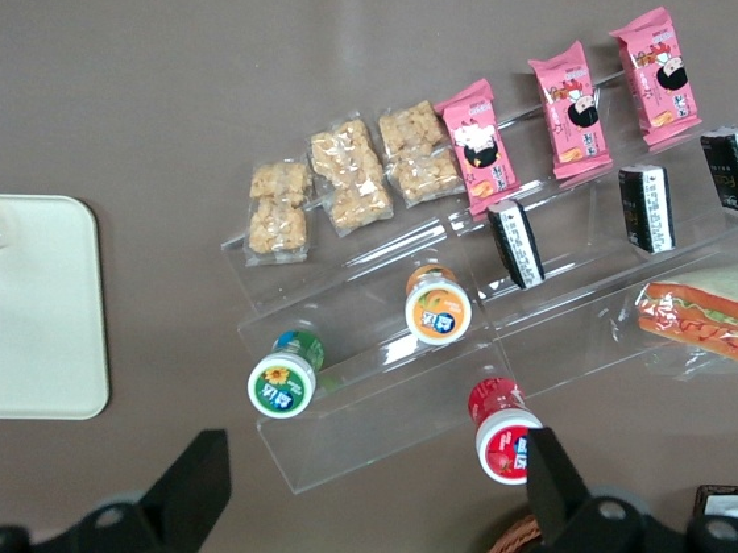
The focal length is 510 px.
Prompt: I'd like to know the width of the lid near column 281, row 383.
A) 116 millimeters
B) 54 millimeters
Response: B

